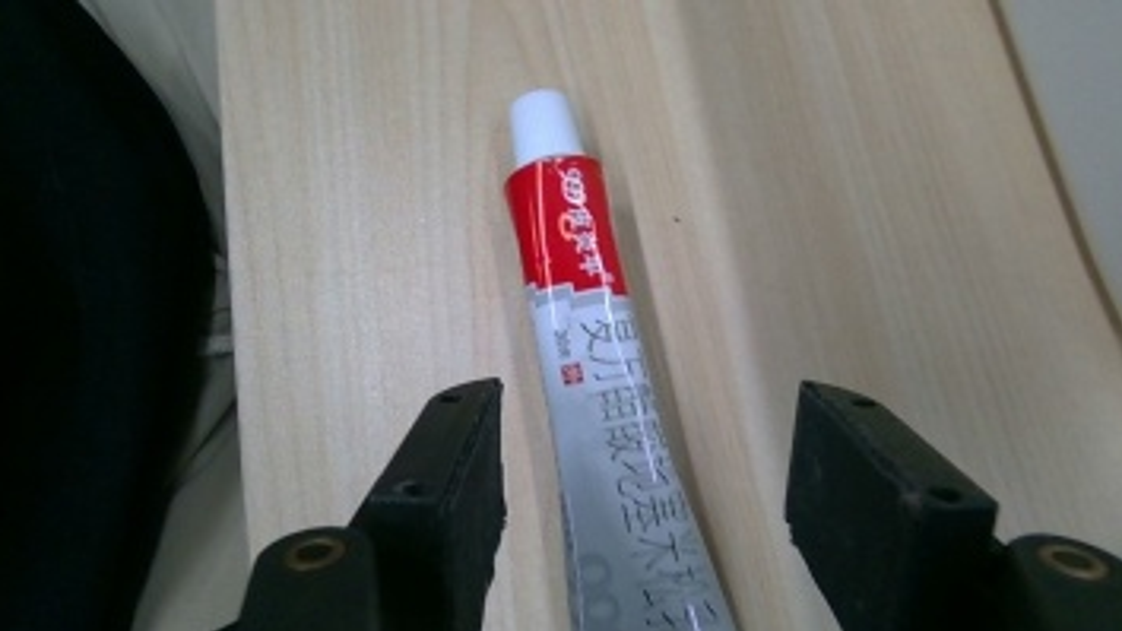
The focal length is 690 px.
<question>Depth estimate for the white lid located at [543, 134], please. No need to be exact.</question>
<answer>14cm.</answer>
